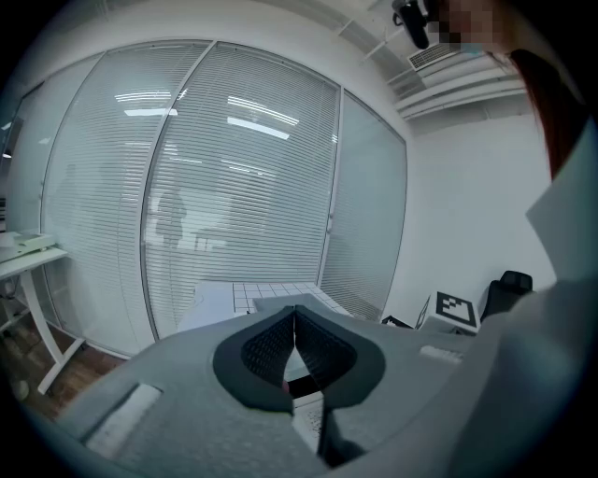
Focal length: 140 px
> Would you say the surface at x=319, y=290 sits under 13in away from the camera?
nope
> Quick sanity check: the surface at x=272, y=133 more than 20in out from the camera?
yep
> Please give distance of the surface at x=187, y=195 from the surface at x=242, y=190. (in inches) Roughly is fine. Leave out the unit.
11
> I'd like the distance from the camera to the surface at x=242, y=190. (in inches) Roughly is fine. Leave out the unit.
27
